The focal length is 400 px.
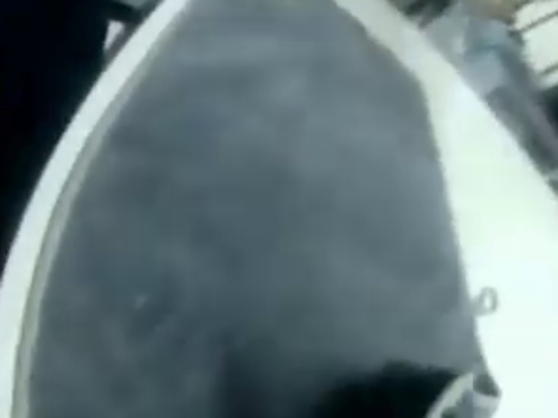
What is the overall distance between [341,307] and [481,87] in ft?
7.770

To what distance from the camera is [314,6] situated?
1.394ft

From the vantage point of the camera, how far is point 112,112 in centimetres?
19.4

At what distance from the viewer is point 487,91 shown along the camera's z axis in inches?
83.28

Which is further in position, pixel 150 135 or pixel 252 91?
pixel 252 91

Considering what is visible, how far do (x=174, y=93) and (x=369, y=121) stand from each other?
0.655 feet

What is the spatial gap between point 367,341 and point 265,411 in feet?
0.282

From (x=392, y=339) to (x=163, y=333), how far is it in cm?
14.9

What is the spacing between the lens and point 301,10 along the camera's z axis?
39.7 cm

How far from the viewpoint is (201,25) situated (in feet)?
0.901

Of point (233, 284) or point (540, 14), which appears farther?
point (540, 14)

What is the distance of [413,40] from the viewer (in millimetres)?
645

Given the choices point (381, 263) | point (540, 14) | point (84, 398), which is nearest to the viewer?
point (84, 398)

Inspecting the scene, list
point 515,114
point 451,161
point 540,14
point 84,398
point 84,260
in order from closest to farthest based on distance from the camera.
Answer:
point 84,398 < point 84,260 < point 451,161 < point 515,114 < point 540,14

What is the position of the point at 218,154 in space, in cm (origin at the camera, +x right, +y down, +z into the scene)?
(-3.5, -3.1, 22.5)

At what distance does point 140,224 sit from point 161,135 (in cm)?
5.3

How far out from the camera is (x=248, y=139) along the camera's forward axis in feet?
0.808

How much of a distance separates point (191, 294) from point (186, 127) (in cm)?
9.3

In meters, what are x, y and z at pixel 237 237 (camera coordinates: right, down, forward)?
(-0.021, 0.014, 0.206)

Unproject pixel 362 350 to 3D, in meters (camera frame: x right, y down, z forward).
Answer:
(0.046, 0.081, 0.217)

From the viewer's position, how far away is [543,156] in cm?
242.1

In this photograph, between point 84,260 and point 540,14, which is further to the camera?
point 540,14

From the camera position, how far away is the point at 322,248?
24.0 cm
